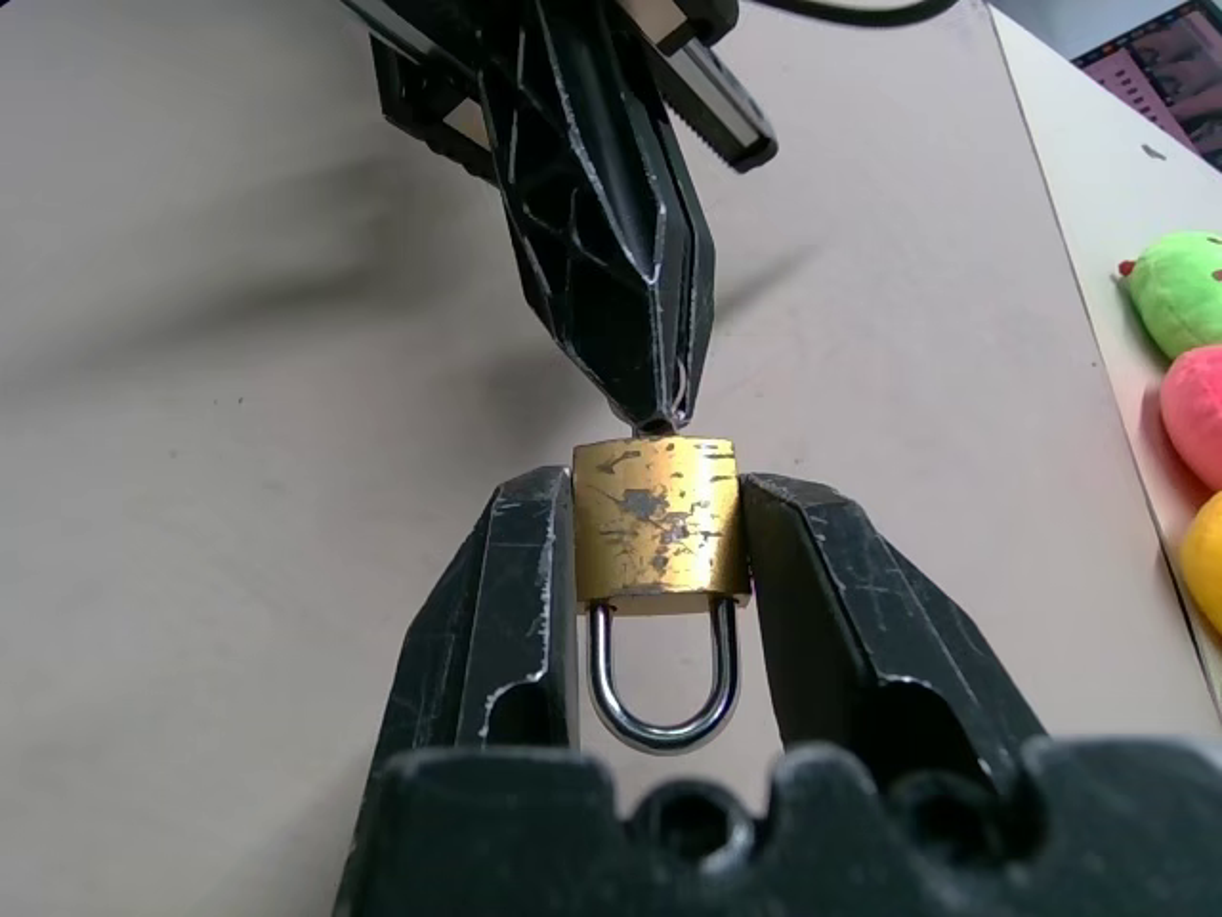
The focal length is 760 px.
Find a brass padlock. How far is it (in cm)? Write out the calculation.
Pixel: (655, 501)
Edge pixels: (653, 439), (675, 752)
Size in the image = √((675 - 653)² + (752 - 439)²) = 314 px
Actual size ≈ 4.0 cm
Distance from the camera = focal length × actual size / size in the image = 760 × 4.0 / 314 = 9.7 cm
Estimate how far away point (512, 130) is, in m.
0.123
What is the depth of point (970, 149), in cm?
40.9
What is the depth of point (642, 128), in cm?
12.5
